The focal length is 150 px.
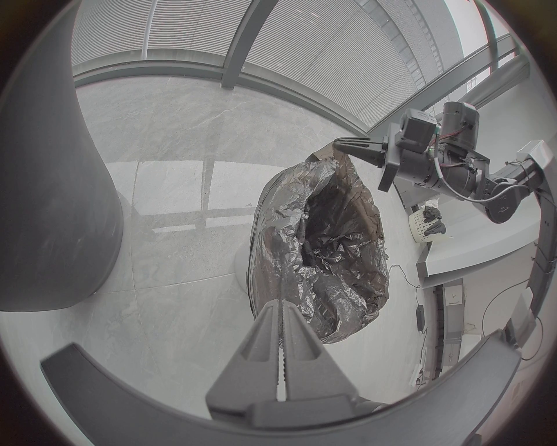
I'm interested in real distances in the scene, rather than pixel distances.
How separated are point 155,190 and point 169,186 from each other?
0.122 feet

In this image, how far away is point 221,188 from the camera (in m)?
0.41

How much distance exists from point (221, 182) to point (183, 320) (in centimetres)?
36.3

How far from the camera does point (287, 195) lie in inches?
5.12

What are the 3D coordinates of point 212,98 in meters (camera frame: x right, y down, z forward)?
(-0.292, -0.553, 0.510)

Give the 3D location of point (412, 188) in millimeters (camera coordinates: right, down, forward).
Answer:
(1323, -342, 1158)

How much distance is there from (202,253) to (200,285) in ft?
0.24

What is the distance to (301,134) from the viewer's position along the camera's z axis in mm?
713

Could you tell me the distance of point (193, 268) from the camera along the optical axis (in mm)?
307

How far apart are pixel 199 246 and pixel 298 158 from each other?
0.53 m

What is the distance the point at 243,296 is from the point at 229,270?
0.240 ft

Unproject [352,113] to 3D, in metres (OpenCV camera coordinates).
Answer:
(0.659, -0.984, 1.077)

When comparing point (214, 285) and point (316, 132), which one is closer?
point (214, 285)

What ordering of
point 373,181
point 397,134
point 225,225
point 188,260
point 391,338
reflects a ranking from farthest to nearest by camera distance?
point 373,181 → point 391,338 → point 225,225 → point 188,260 → point 397,134

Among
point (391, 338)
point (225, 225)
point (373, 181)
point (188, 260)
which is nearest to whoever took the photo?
point (188, 260)

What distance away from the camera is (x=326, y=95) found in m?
0.87

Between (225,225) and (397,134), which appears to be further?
(225,225)

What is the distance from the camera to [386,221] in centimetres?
89.7

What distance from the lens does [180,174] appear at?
35.7 cm

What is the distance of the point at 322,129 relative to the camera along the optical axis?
2.842 ft

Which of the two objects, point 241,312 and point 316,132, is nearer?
point 241,312

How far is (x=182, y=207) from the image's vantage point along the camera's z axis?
0.34 meters

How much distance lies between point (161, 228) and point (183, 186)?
0.416 feet
